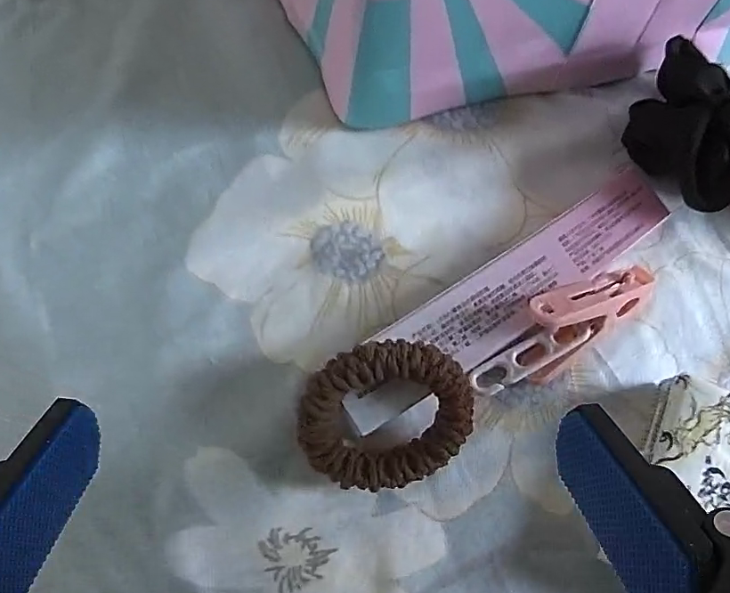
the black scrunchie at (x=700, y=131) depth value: 15.1 centimeters.
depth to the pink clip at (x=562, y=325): 16.6 centimeters.
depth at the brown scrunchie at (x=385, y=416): 16.4 centimeters.
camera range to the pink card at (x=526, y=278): 17.8 centimeters.
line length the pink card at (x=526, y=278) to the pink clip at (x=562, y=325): 2.1 centimeters.
